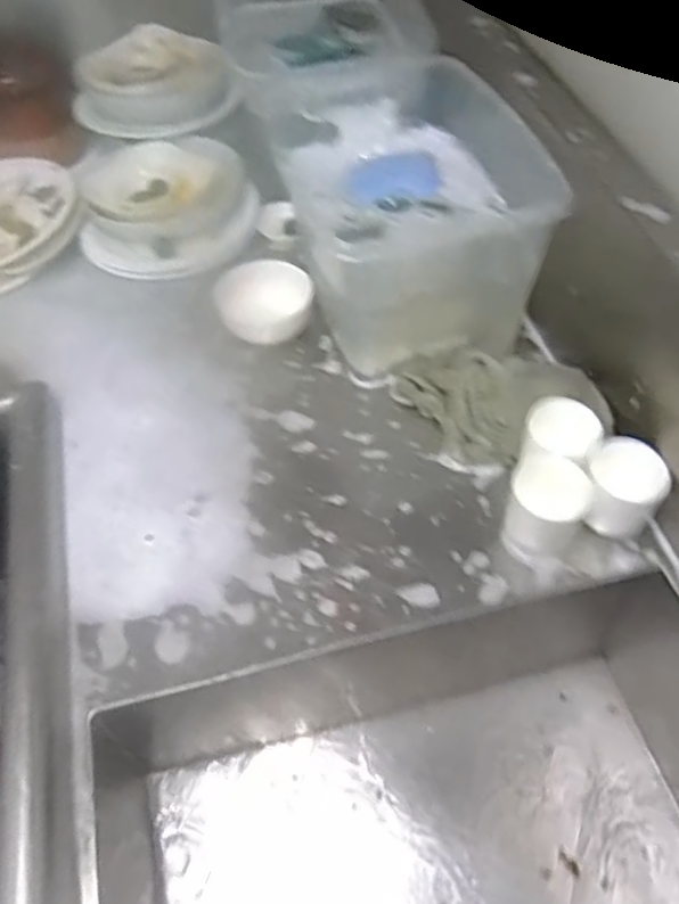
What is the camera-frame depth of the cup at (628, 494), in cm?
65.6
